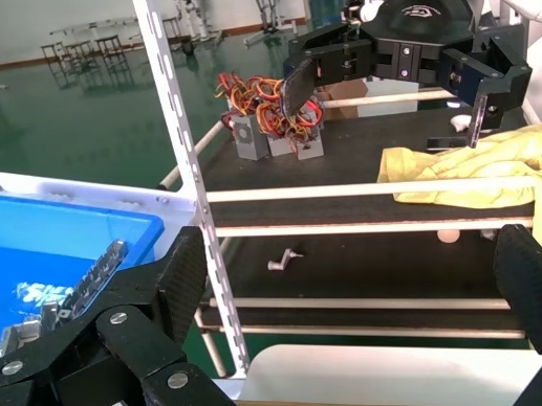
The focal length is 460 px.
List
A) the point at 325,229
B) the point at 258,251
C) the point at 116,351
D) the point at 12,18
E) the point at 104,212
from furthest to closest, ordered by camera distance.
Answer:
the point at 12,18 > the point at 258,251 > the point at 325,229 > the point at 104,212 > the point at 116,351

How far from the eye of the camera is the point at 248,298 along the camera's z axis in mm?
1406

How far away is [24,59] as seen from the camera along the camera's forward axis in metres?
6.204

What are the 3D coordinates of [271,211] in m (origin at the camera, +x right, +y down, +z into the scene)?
(0.003, 0.024, 1.211)

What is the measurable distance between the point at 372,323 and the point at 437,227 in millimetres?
333

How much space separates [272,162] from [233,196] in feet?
0.961

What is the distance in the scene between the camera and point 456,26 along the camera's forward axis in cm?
29.8

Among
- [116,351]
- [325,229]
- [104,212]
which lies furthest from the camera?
[325,229]

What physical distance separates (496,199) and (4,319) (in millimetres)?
970

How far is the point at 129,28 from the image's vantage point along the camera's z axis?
593.1 cm

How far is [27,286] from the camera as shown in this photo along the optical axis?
54.6 cm

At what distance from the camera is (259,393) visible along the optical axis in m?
0.714

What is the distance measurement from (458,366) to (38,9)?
260.60 inches

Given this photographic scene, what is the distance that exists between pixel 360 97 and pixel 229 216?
79.1cm

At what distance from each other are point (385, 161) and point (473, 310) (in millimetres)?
484

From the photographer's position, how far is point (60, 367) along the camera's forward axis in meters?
0.101

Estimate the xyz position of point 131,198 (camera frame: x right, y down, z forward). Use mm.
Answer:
(-201, -6, 693)

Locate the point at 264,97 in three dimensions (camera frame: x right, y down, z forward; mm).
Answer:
(-16, -339, 1493)

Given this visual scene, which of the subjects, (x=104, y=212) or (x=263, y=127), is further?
(x=263, y=127)

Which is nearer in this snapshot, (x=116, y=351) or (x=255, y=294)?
(x=116, y=351)

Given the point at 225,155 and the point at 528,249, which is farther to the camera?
the point at 225,155

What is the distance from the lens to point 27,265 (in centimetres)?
58.1

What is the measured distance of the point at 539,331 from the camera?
120 millimetres
